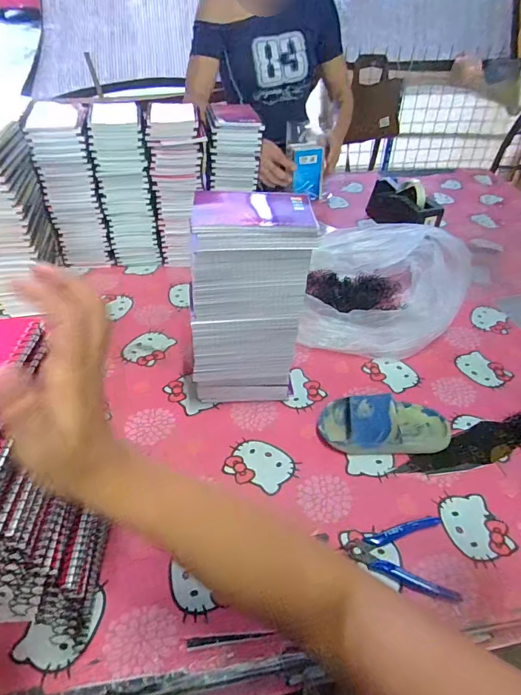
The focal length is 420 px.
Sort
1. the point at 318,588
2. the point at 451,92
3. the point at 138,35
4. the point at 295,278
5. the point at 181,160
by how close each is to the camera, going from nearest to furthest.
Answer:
1. the point at 318,588
2. the point at 295,278
3. the point at 181,160
4. the point at 138,35
5. the point at 451,92

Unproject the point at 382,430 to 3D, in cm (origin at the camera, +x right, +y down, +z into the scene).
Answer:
(16.0, 10.8, 54.4)

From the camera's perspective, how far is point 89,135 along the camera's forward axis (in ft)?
2.338

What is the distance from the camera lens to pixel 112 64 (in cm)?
161.3

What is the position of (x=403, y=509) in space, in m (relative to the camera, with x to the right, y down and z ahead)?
(0.175, 0.198, 0.507)

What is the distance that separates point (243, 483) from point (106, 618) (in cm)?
19.9

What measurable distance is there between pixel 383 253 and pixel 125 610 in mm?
697

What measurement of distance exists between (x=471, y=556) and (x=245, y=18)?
133.1 centimetres

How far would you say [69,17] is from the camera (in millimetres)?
1488

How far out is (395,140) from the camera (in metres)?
1.930

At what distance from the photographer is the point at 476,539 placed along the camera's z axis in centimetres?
48.0

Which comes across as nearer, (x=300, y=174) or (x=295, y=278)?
(x=295, y=278)

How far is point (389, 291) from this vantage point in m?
0.843

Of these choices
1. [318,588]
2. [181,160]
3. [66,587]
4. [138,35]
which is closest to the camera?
[318,588]

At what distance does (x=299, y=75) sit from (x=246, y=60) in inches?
6.25

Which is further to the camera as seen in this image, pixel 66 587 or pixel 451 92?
pixel 451 92

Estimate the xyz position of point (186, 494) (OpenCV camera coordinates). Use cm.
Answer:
(-5.3, 10.6, 29.8)

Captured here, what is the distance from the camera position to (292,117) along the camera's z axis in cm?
127.5

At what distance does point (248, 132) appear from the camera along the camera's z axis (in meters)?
0.760

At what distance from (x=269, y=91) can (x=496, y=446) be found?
113.1 cm

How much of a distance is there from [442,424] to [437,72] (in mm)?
1829

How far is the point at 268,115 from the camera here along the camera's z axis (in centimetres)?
125.8

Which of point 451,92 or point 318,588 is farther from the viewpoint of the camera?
point 451,92
